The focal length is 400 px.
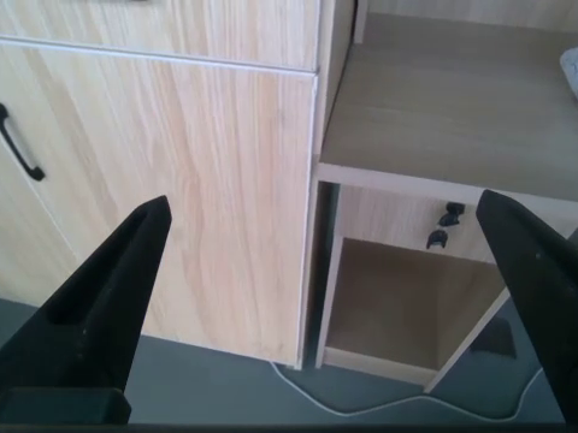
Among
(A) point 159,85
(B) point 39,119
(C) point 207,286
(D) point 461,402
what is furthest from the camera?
(D) point 461,402

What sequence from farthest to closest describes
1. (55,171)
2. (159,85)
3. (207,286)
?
(207,286) > (55,171) > (159,85)

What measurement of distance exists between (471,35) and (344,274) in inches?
24.16

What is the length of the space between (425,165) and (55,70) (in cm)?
46.8

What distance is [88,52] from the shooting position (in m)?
0.448

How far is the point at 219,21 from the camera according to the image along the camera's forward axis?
387 millimetres

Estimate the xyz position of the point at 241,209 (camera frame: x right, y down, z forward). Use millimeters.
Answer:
(-70, -9, 589)

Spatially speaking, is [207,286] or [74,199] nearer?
[74,199]

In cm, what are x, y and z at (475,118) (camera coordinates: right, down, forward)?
(26.0, -13.6, 55.0)

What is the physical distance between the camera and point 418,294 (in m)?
1.010

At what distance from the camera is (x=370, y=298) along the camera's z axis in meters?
1.001

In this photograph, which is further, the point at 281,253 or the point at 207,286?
the point at 207,286

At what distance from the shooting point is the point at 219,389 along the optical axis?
3.319 ft

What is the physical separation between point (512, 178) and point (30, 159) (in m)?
0.698

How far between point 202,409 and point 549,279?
104.5 cm

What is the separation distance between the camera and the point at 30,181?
0.674 metres

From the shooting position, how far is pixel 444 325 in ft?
2.934

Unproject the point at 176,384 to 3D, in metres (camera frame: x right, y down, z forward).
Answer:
(-0.295, 0.444, 1.021)

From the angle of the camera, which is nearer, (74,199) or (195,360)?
(74,199)

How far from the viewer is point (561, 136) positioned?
1.724 feet

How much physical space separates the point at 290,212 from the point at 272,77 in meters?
0.207

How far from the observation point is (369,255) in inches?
42.69

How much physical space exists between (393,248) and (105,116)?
817 millimetres
